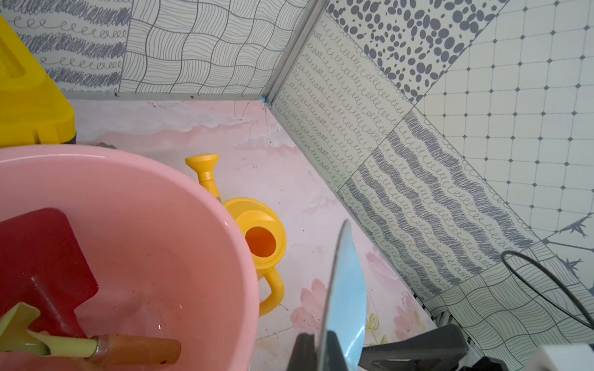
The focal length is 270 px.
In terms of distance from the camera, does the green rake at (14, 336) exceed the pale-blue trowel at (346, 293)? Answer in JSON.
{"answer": true}

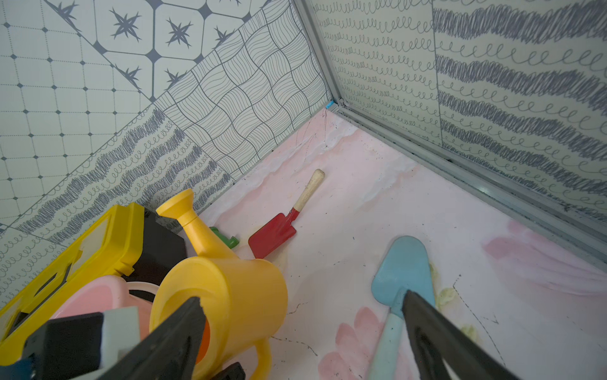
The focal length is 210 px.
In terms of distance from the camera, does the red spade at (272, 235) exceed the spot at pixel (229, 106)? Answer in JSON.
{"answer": false}

